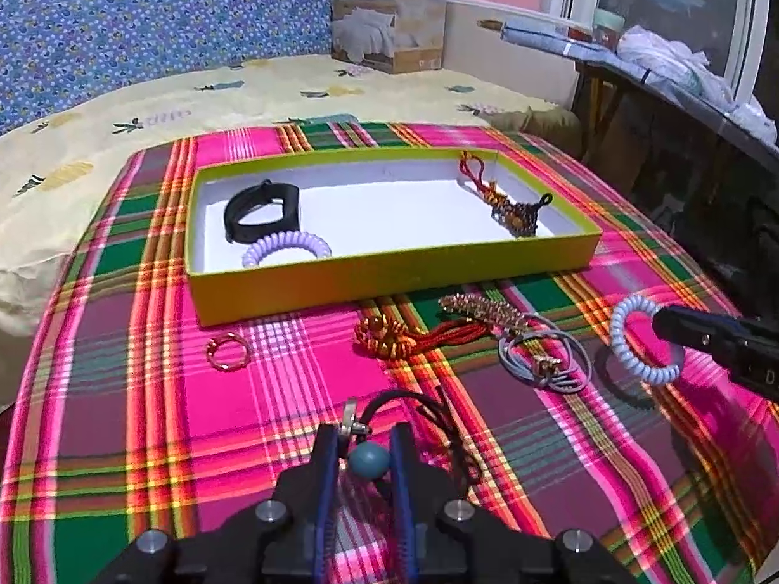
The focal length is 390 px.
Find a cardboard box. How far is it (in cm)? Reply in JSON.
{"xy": [390, 0], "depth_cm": 102.1}
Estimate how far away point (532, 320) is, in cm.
21.9
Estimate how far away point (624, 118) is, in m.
0.902
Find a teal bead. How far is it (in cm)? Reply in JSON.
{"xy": [368, 460], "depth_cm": 11.1}
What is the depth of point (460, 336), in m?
0.202
